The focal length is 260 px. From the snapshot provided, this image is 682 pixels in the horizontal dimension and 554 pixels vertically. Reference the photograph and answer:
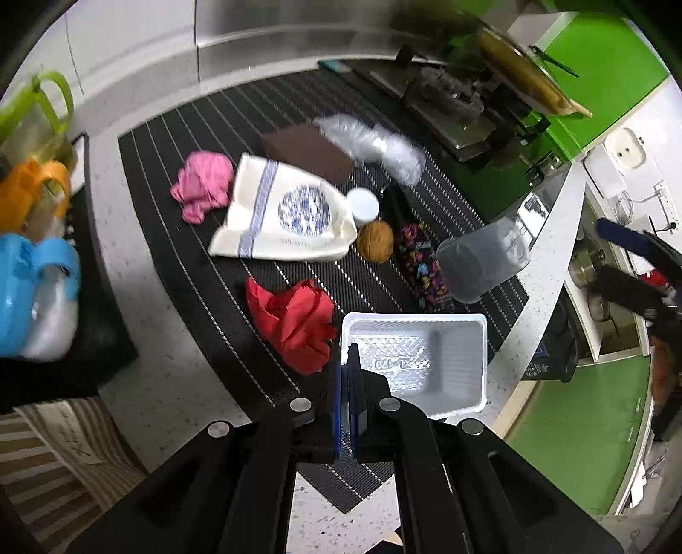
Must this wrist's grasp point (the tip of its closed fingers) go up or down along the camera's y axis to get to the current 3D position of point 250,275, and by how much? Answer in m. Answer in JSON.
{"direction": "up", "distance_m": 0.044}

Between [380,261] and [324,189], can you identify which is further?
[380,261]

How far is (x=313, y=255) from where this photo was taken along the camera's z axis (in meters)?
0.163

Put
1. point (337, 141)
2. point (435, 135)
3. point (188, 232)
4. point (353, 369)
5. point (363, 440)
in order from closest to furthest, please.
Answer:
point (363, 440) < point (353, 369) < point (188, 232) < point (337, 141) < point (435, 135)

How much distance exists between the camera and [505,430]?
106.3cm

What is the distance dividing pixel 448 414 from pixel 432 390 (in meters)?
0.027

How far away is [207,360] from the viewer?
0.516 feet

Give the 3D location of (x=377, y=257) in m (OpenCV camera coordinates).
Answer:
(0.027, -0.025, 0.208)

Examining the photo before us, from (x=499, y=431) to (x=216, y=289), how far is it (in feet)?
4.827

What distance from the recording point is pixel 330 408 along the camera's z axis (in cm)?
7.9

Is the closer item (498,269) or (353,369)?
(353,369)

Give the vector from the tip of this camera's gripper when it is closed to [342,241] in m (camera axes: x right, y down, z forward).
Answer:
(0.000, -0.067, 0.046)

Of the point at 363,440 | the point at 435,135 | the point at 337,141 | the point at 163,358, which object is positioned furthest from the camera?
the point at 435,135

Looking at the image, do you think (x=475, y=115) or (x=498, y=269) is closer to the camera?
(x=498, y=269)

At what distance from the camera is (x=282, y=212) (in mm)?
182

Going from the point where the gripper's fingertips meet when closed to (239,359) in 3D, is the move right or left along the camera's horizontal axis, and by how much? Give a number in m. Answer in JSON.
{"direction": "left", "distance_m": 0.070}

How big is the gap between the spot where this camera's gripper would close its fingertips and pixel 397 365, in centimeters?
3.3

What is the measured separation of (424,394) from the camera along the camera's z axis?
0.140 meters

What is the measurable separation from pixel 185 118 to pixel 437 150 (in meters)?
0.305

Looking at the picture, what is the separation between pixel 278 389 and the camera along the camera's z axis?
0.542 feet

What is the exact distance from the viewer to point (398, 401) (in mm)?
78

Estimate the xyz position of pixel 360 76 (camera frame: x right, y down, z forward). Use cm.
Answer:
(2.5, -32.1, 30.0)

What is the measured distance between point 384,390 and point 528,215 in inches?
14.37

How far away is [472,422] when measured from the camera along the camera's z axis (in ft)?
0.214

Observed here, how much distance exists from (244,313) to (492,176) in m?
0.354

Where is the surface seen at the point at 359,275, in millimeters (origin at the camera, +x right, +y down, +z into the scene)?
(12, -10, 206)
